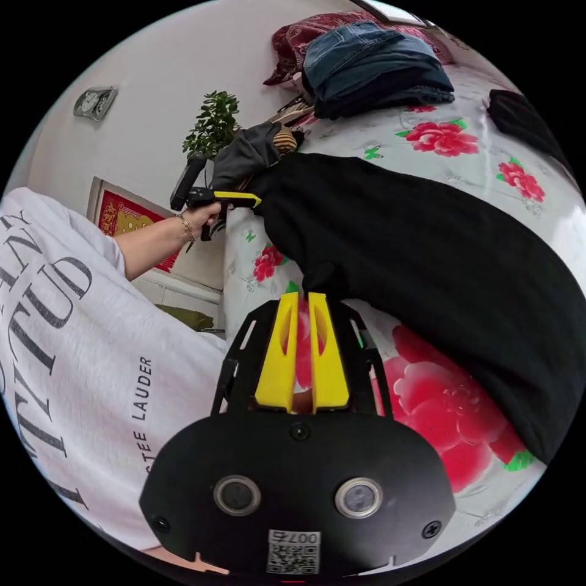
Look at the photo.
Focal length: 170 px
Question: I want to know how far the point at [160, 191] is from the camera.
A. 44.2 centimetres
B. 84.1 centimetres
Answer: B. 84.1 centimetres

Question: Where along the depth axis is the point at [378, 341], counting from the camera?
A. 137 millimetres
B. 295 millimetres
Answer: A. 137 millimetres

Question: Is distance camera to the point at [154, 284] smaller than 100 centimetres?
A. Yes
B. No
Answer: B. No

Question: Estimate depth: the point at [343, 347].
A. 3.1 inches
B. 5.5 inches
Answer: A. 3.1 inches

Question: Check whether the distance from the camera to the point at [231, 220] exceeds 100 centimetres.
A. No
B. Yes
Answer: A. No

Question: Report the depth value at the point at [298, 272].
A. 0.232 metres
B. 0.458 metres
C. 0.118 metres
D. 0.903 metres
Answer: A. 0.232 metres

